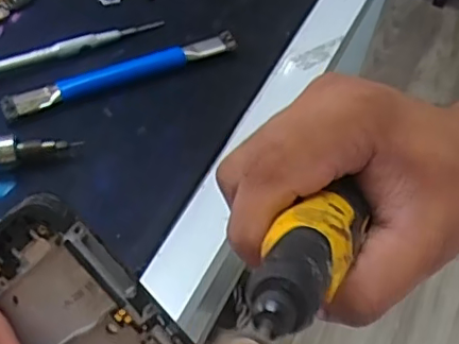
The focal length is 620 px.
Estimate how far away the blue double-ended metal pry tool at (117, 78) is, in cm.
36.2
